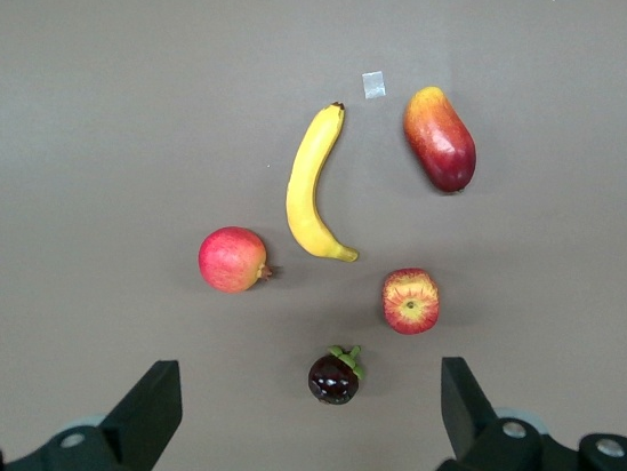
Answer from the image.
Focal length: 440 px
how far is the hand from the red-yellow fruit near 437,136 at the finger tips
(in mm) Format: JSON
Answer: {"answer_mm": 360}
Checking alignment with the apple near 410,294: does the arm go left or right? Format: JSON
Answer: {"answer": "right"}
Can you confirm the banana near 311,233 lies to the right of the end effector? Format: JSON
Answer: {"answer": false}
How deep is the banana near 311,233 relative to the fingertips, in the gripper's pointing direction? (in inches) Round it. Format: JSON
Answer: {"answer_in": 14}
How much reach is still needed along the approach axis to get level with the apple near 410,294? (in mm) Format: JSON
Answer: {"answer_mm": 316}
